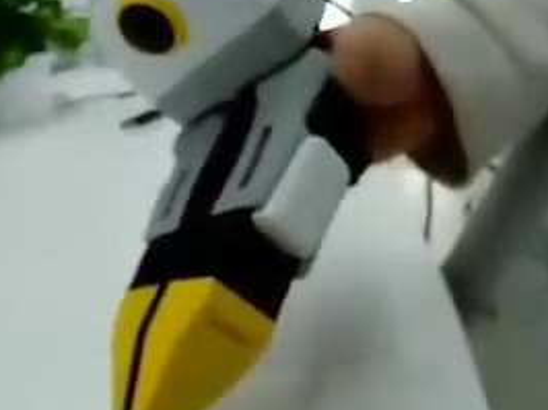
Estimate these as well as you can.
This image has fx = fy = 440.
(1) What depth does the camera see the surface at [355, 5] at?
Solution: Around 4.437 m.
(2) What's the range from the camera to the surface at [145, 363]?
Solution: Approximately 0.108 m.
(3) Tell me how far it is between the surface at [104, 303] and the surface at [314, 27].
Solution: Straight line: 0.172 m.
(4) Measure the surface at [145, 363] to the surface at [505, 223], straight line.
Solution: Best guess: 0.245 m.
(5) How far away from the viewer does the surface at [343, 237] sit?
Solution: It's about 0.309 m away.
